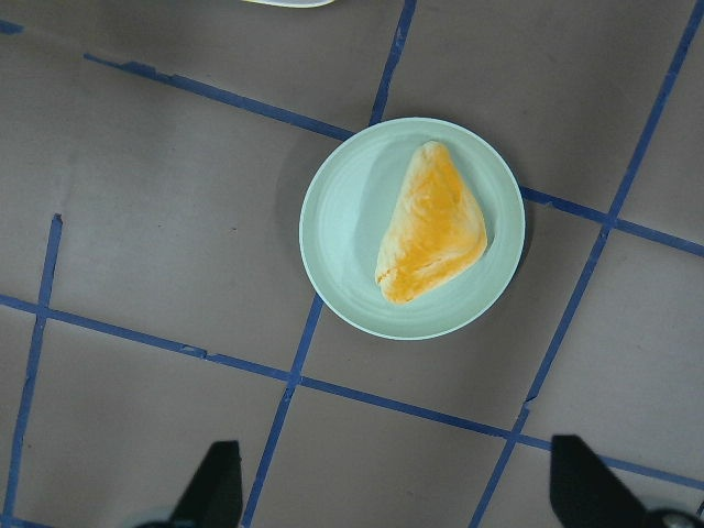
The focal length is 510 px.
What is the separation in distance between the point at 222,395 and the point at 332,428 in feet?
0.380

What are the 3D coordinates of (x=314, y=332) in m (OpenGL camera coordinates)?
(-0.043, -0.070, -0.492)

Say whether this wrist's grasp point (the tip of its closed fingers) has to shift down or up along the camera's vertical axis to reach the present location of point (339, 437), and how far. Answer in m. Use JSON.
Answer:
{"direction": "down", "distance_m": 0.122}

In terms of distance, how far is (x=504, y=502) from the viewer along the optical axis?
0.551 m

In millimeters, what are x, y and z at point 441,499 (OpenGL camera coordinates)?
(89, -258, -546)

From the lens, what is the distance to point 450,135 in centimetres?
43.4

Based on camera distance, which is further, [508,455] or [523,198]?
[508,455]

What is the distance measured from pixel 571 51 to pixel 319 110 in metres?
0.222

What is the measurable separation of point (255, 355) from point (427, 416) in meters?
0.185

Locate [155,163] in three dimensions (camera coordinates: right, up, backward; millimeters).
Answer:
(-178, 85, -446)

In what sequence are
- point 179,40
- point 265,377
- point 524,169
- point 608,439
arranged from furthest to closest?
1. point 608,439
2. point 265,377
3. point 524,169
4. point 179,40

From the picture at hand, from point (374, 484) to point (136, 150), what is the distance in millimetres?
406

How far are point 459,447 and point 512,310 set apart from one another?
157 mm

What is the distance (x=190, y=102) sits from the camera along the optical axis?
1.426ft

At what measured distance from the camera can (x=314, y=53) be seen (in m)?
0.428

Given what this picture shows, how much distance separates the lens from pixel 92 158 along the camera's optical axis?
17.43 inches

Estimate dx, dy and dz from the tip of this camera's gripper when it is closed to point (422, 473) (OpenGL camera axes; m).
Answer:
(0.057, -0.165, -0.377)

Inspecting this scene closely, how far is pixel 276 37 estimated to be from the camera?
42.4 cm

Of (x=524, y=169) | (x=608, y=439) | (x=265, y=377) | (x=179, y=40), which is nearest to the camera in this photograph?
(x=179, y=40)

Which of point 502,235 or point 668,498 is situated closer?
point 502,235

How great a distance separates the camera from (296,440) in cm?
52.1

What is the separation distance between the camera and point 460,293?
476 mm

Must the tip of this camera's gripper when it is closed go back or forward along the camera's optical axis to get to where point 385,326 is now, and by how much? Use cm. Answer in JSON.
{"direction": "forward", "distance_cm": 31.6}

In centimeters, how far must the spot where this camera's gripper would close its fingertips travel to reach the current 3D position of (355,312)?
31.3

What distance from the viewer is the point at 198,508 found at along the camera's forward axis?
111 mm

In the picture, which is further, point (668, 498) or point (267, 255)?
point (668, 498)

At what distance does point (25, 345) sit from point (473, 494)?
0.477 meters
